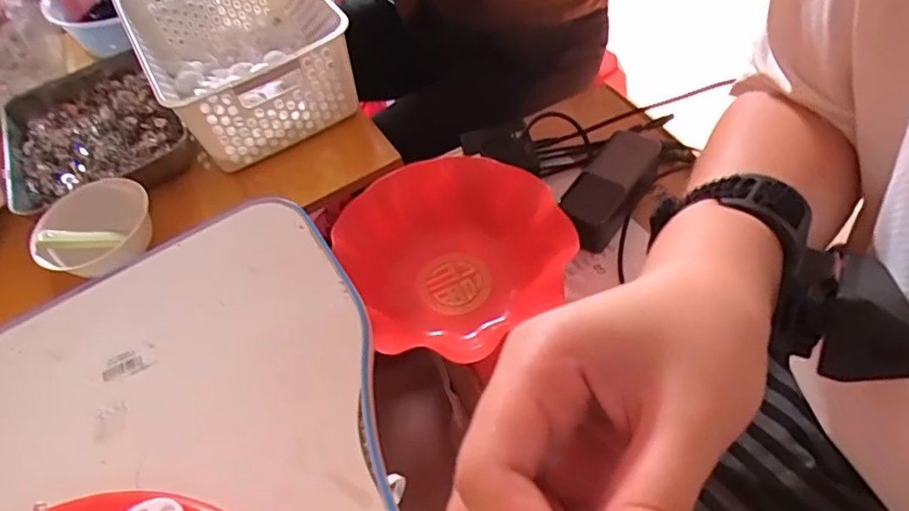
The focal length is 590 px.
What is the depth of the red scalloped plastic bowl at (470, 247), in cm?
57.7
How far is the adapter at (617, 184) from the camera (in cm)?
62.0
